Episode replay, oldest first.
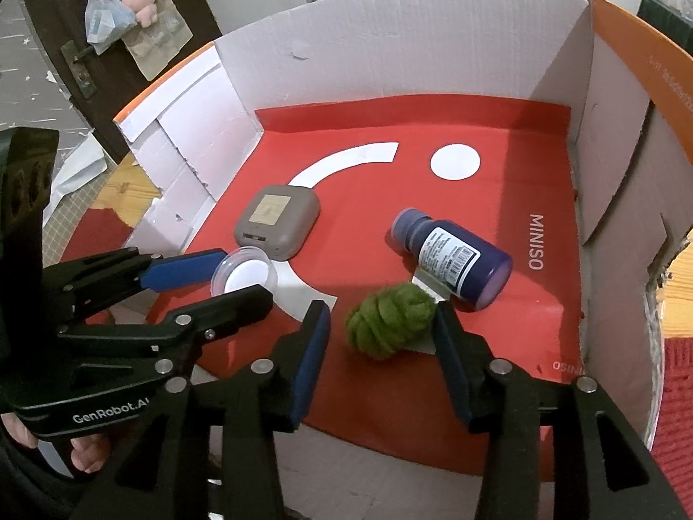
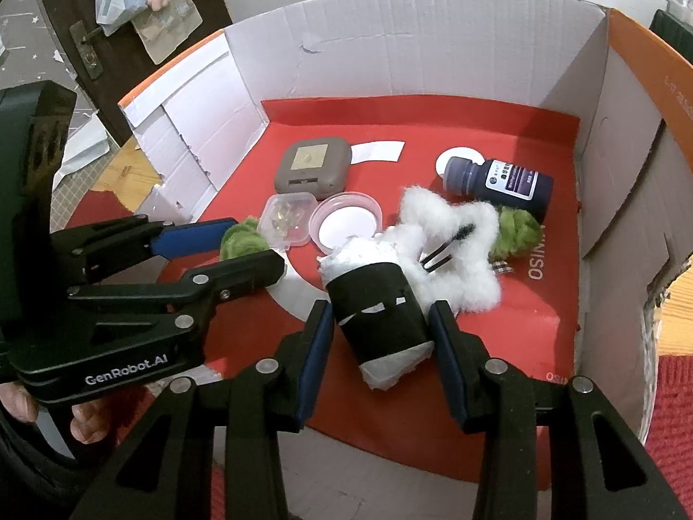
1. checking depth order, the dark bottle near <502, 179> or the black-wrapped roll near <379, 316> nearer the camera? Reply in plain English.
Weighing the dark bottle near <502, 179> against the black-wrapped roll near <379, 316> for camera distance, the nearer is the black-wrapped roll.
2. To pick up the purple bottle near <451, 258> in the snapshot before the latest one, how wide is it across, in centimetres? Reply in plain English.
The physical width of the purple bottle near <451, 258> in the snapshot before the latest one comes out to 2.6 cm.
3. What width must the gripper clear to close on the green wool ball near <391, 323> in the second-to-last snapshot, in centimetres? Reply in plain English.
The width across the green wool ball near <391, 323> in the second-to-last snapshot works out to 2.7 cm.
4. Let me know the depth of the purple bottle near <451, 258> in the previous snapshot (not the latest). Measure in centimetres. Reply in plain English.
The distance between the lens and the purple bottle near <451, 258> in the previous snapshot (not the latest) is 11.9 cm.
